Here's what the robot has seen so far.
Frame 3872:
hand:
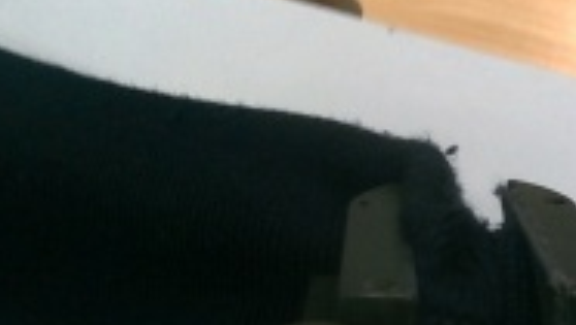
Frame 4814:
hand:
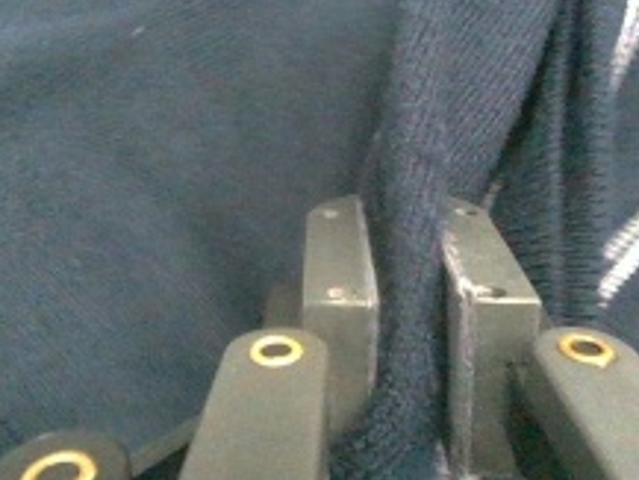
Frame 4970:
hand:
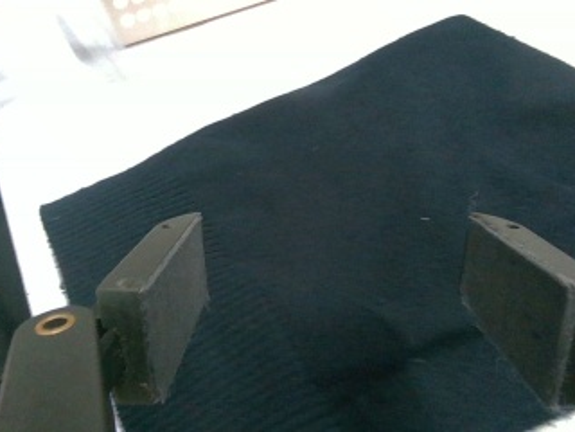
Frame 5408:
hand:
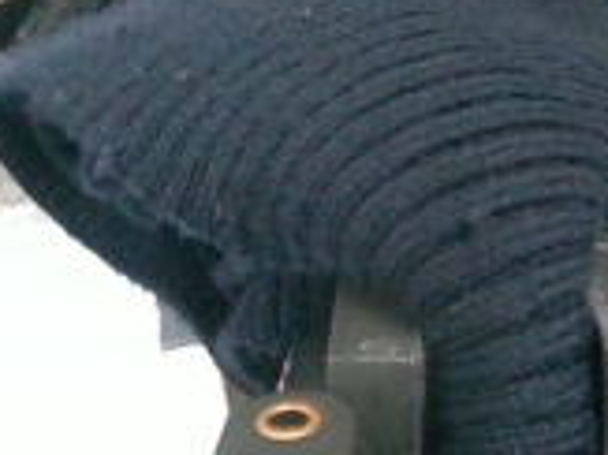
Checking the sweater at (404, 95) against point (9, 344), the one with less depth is the sweater at (404, 95).
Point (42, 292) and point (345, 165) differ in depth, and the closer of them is point (345, 165).
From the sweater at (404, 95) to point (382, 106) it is 0.3 centimeters.
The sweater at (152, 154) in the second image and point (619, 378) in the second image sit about 10.1 centimeters from each other.
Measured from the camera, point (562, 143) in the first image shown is 26.6 centimeters away.
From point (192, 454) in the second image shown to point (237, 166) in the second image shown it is 8.8 centimeters.
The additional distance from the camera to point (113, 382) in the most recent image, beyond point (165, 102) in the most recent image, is 14.1 centimeters.
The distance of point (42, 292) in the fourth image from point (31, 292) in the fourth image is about 0.4 centimeters.
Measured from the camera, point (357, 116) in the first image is 29.1 centimeters away.
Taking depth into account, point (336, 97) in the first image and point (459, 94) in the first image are 5.5 centimeters apart.
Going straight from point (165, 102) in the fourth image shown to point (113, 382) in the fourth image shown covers 15.7 centimeters.
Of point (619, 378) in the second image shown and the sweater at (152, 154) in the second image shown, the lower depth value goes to point (619, 378) in the second image shown.
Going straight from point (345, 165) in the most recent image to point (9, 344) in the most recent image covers 19.2 centimeters.
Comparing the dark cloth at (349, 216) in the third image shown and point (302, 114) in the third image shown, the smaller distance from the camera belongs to the dark cloth at (349, 216) in the third image shown.
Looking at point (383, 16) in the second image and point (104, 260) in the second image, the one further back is point (383, 16) in the second image.
